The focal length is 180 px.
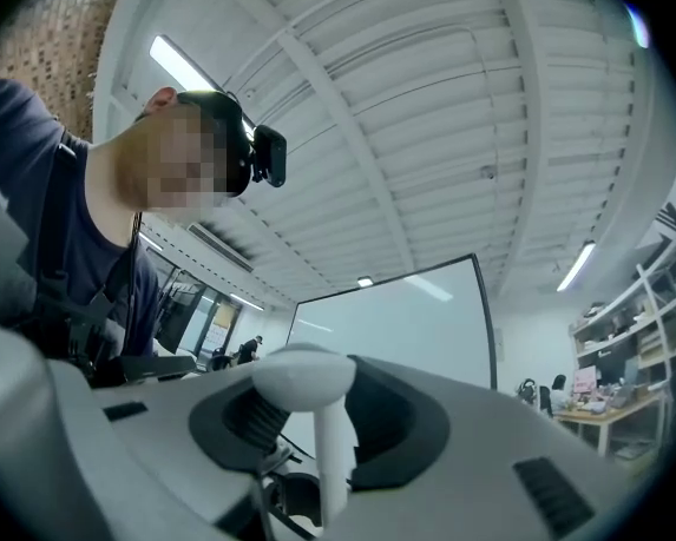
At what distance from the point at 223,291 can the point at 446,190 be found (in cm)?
588.0

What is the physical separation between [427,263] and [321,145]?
7.166 feet

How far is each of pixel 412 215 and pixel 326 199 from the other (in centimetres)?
100.0

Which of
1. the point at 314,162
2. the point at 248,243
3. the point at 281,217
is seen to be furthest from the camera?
the point at 248,243

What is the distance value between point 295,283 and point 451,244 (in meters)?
3.18

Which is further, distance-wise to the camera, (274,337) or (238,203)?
(274,337)

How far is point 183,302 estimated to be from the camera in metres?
1.41

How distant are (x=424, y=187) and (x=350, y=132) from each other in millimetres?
915

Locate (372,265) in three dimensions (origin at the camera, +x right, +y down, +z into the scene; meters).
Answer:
(0.565, -0.077, 2.933)

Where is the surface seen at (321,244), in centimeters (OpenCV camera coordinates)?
(-24.8, -39.4, 267.0)

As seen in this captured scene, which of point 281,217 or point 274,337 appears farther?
point 274,337

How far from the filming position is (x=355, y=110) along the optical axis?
1110mm

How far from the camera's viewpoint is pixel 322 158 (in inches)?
59.84

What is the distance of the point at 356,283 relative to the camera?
3516 millimetres

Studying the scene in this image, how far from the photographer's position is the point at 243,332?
16.803 feet

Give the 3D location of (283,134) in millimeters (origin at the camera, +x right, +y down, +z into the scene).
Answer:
(-473, -1246, 1339)

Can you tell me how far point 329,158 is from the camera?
4.964 ft

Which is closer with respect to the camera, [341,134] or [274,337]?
[341,134]

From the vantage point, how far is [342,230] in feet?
7.67

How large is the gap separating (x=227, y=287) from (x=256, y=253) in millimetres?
2700

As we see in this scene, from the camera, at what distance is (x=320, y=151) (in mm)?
1461

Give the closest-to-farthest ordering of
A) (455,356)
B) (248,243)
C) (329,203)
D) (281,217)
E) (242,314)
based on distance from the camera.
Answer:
1. (455,356)
2. (329,203)
3. (281,217)
4. (248,243)
5. (242,314)

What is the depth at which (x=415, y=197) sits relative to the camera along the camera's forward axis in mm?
1725
